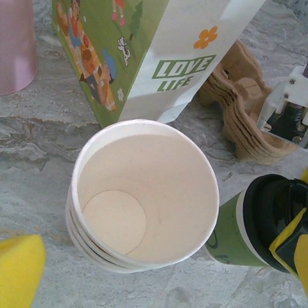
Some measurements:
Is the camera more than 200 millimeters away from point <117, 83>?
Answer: Yes.
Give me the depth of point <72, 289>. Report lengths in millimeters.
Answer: 247 millimeters from the camera.
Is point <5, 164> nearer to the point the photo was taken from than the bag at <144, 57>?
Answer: No.
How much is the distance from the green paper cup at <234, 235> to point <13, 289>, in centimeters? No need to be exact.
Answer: Just about 21 centimeters.
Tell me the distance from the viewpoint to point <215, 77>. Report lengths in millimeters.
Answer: About 342 millimeters.
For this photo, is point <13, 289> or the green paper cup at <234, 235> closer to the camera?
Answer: The nearer one is point <13, 289>.
